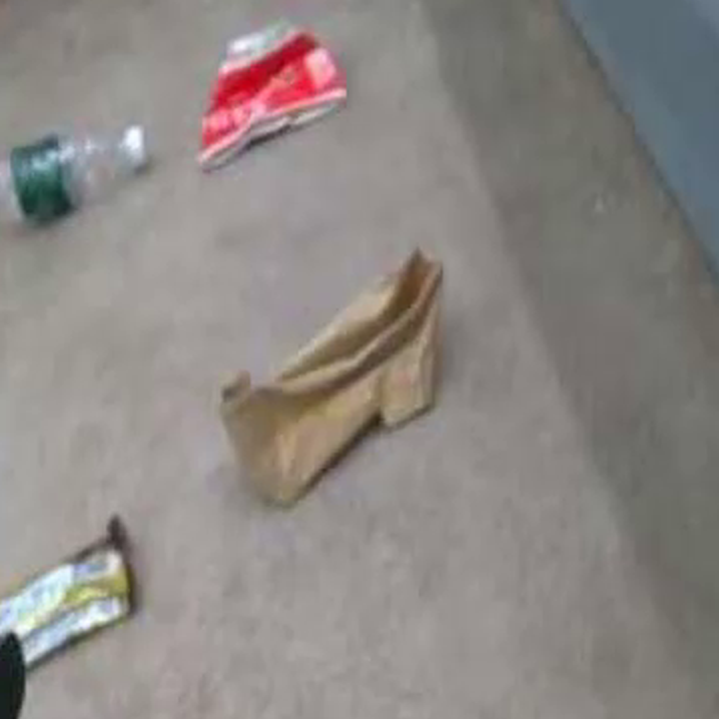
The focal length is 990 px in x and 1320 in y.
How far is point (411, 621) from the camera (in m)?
0.603
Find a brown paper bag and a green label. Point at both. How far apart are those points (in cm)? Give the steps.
Brown paper bag: pixel (363, 375), depth ≈ 70.5 cm
Green label: pixel (37, 165), depth ≈ 106.2 cm
Gap across the image ≈ 39.3 cm
Depth gap = 106.2 - 70.5 = 35.7 cm
Straight-line distance = √(gap across the image² + depth gap²) = √(39.3² + 35.7²) = 53.1 cm
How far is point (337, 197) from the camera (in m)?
0.928
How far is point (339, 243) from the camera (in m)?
0.880
